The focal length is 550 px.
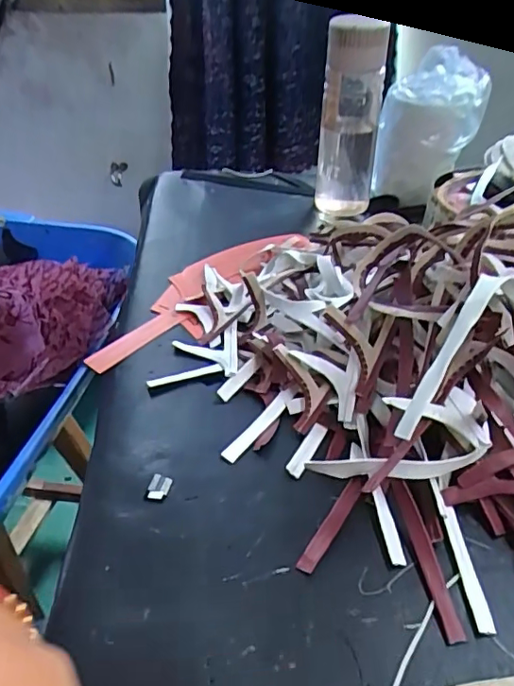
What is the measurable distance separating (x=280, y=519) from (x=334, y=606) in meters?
0.06

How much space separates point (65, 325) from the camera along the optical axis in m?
0.63

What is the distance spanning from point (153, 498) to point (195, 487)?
27 millimetres

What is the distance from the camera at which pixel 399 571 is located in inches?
12.12

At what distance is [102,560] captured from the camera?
0.998 feet

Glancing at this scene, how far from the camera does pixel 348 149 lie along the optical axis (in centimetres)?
63.6

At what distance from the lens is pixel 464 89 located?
2.017 feet

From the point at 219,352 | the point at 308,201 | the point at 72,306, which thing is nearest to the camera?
the point at 219,352

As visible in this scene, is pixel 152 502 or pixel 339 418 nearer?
pixel 152 502

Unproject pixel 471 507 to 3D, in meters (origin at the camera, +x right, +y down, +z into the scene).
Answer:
(0.133, 0.103, 0.340)

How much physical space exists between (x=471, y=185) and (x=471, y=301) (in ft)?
1.21

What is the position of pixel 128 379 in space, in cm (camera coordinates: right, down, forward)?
(-10.2, 2.9, 43.3)

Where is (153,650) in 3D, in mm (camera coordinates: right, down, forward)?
(-51, 151, 268)

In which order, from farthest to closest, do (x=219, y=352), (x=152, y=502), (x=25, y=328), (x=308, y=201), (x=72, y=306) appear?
(x=308, y=201) > (x=72, y=306) > (x=25, y=328) > (x=219, y=352) > (x=152, y=502)

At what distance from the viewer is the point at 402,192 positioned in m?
0.68

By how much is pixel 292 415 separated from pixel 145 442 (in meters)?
0.11

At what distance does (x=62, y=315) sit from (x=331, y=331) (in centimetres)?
37.1

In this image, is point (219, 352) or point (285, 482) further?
point (219, 352)

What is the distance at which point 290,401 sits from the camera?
40.0 cm

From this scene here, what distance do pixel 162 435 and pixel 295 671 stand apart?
0.17 metres

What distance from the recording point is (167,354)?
0.45 m

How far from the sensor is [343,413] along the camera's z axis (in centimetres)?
38.0

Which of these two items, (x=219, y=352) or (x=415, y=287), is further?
(x=219, y=352)
